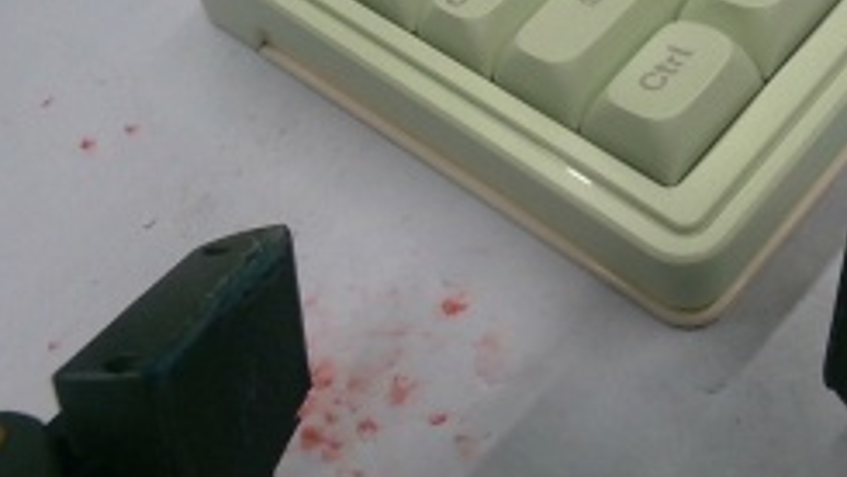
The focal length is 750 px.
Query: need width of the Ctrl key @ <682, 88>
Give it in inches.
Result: 0.9 inches.
